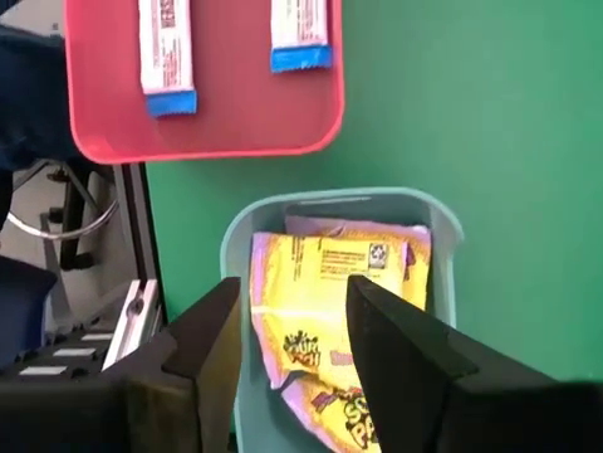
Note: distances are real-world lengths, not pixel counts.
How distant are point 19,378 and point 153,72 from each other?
29.7cm

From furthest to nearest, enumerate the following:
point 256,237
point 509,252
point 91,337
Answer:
point 91,337 → point 509,252 → point 256,237

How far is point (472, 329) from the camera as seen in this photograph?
0.235 meters

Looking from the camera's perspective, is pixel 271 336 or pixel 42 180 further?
pixel 42 180

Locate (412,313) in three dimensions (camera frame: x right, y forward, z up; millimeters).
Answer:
(21, 82, -17)

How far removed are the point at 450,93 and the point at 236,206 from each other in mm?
132

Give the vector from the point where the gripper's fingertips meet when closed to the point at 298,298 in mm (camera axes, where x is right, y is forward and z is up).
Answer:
(-1, 99, -18)

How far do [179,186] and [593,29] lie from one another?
0.230 metres

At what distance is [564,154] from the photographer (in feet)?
0.713

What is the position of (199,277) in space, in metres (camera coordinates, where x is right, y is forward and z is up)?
(-0.065, 0.253, -0.032)

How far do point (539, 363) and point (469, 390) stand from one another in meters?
0.207

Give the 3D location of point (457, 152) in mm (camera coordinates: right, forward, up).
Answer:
(82, 224, 39)

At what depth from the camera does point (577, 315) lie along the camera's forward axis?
226 mm

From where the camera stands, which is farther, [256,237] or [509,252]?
[509,252]

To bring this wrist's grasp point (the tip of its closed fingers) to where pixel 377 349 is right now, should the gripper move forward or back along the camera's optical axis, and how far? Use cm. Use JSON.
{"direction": "back", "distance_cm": 2.0}

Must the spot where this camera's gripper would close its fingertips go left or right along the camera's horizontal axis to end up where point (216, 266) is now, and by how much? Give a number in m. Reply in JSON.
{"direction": "left", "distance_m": 0.052}

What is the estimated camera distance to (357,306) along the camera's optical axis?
0.102 meters

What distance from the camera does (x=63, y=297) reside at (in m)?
1.195

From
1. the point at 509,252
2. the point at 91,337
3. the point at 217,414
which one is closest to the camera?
the point at 217,414

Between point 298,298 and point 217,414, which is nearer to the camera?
point 217,414

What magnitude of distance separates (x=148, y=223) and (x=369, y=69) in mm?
161

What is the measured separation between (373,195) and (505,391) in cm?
12.6

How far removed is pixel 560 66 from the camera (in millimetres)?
213

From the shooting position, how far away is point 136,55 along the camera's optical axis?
0.745 feet

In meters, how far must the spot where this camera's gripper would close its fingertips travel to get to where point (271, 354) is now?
0.106

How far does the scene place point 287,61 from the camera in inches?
8.56

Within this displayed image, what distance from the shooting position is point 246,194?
0.802 ft
